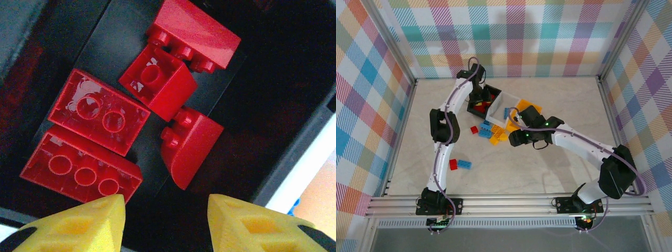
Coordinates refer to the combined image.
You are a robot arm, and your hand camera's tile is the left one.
to point at the black bin @ [131, 47] how must the gripper move in left right and up down
Report lengths in cm. 2.2 to the left, 6.0 up
How far away from the viewer does the black bin @ [131, 47] sit? Report lengths in cm. Number only. 13.3
